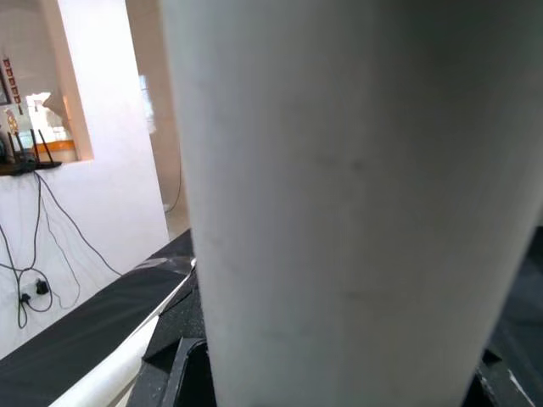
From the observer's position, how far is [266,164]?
4.5 cm

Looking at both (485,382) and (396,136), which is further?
(485,382)

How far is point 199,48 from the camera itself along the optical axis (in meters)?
0.043

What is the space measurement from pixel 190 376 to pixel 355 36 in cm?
6.1

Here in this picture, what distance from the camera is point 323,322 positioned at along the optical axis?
52mm

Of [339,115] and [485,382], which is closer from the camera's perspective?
[339,115]

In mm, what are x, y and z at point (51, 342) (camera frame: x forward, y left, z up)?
(503, 322, -209)

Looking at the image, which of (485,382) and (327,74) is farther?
(485,382)

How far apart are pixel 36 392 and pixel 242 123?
517 millimetres

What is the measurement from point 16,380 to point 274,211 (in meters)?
0.552

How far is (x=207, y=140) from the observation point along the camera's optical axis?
47mm

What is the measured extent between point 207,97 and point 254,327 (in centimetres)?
3.6

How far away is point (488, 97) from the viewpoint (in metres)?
0.040

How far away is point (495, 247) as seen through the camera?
0.049 metres

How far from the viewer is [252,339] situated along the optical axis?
0.183ft

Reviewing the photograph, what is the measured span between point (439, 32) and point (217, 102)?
0.027 m

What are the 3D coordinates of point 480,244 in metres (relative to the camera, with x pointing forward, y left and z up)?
(0.048, -0.029, -0.006)

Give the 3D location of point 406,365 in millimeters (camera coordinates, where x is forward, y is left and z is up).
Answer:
(55, -22, -26)

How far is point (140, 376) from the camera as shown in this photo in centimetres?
6.1

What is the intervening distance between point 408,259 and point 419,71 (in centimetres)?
2.4

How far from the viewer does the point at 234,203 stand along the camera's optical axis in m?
0.048
